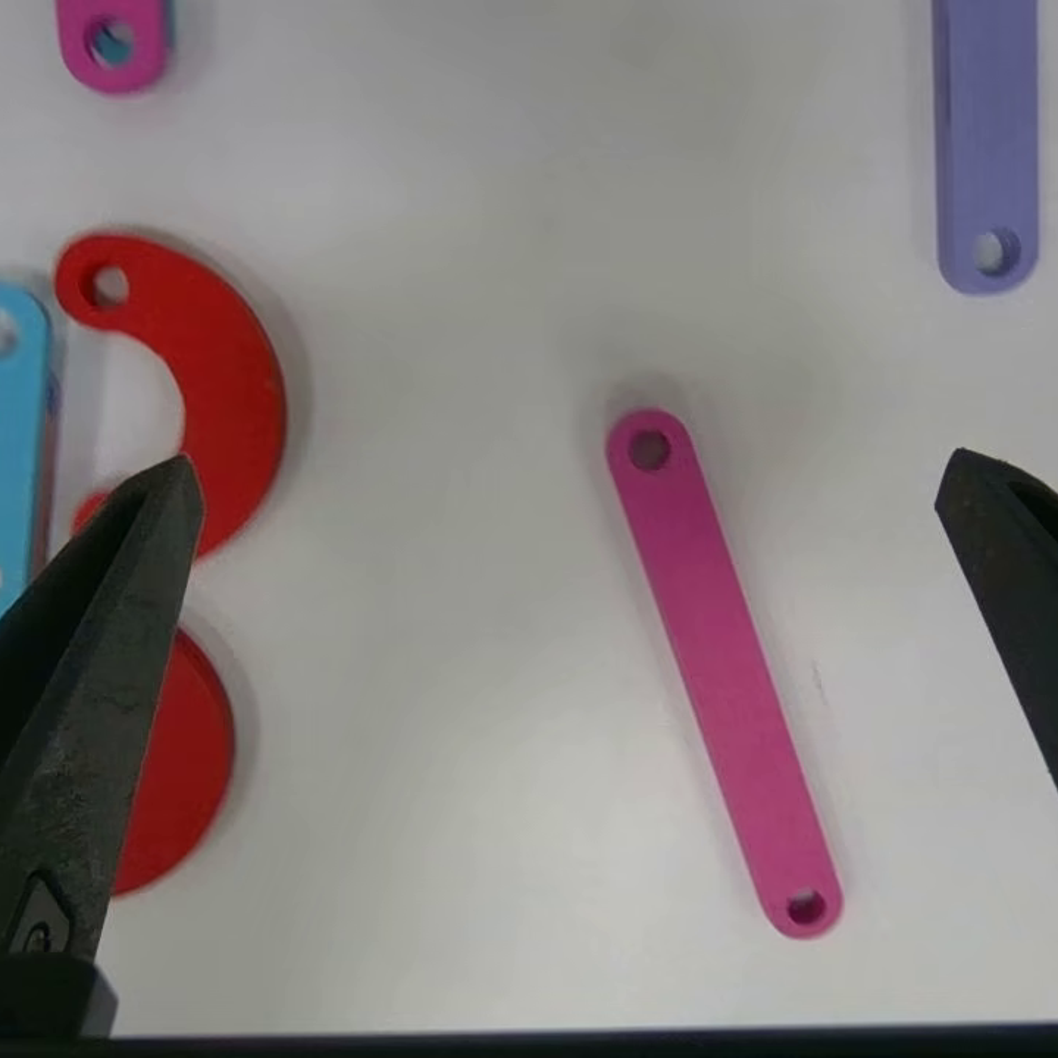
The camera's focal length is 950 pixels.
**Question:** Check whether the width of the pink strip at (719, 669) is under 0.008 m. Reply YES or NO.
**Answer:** NO

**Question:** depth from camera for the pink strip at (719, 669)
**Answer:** 207 mm

